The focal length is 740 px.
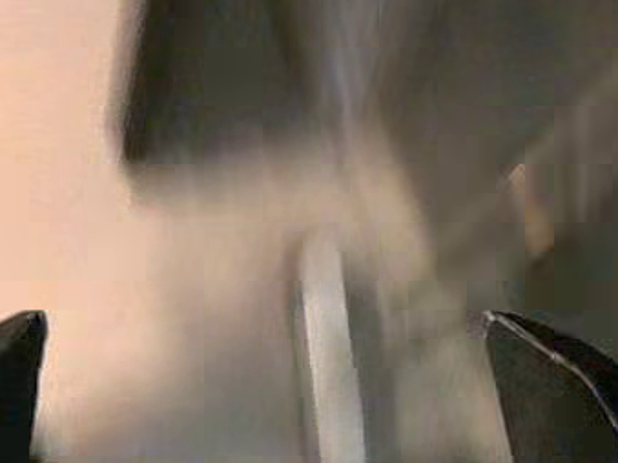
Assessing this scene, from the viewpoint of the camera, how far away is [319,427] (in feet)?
2.488

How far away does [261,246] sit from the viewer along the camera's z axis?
2.674 ft

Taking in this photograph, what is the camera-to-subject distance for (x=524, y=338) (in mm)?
111

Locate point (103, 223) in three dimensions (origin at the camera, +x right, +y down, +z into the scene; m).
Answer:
(-0.232, -0.009, 0.812)

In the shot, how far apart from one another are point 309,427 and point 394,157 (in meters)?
0.288

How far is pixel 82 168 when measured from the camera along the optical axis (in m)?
0.828

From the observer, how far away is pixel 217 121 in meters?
0.839

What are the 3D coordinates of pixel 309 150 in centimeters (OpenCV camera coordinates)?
(-0.2, -9.1, 84.7)

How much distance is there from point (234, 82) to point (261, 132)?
6.5cm

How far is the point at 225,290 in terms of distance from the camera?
0.800 m

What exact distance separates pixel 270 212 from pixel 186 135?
0.130 metres

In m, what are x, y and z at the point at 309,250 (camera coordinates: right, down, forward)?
(-0.002, 0.022, 0.815)

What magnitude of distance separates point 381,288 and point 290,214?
5.05 inches

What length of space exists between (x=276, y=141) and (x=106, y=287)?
252 millimetres

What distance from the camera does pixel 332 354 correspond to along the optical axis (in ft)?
2.548

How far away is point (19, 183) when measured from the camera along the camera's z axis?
2.683ft

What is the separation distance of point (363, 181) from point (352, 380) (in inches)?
8.51

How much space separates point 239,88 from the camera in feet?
2.784
